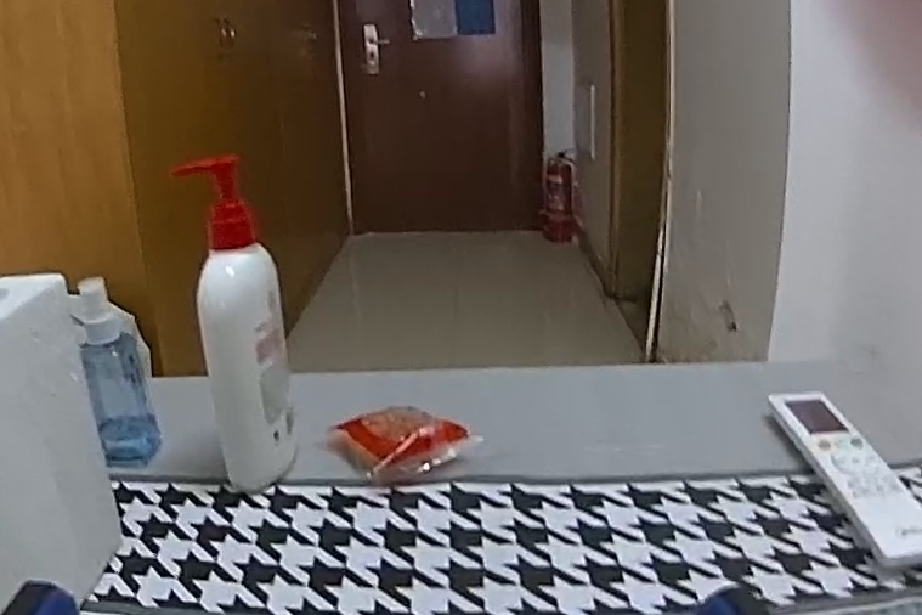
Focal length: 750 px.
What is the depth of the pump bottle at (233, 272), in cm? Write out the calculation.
Physical size ≈ 20.0 cm
Edges: (215, 155), (267, 486)
Size in pixels = √((267 − 215)² + (486 − 155)²) = 335 px
Depth = focal length × physical size / size in pixels = 750 × 20.0 / 335 = 44.8 cm
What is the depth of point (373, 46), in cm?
357.7
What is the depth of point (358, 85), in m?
3.670
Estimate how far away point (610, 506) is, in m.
0.416
